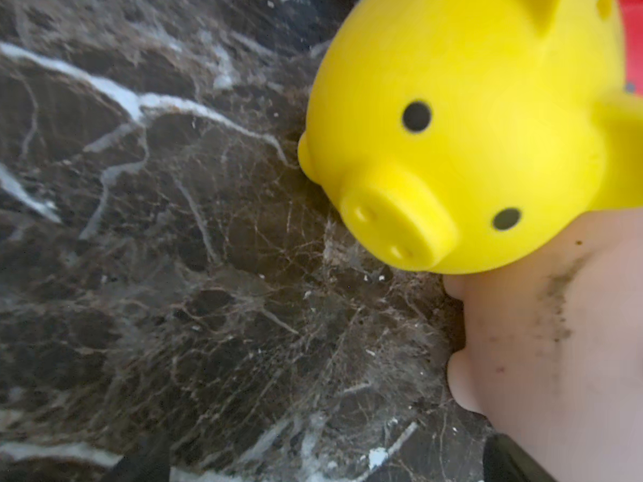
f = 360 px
[request] what's the real distance the spot at pixel x=246, y=70 to the spot at pixel x=32, y=169
In cm, please.
[reply] approx. 8.9 cm
[request] what's the real distance the spot at pixel x=248, y=335 to the spot at pixel x=67, y=319
In cm, please.
[reply] approx. 5.6 cm
[request] what's the real distance the spot at pixel x=222, y=327 to the spot at pixel x=303, y=141
In cm, please.
[reply] approx. 7.7 cm
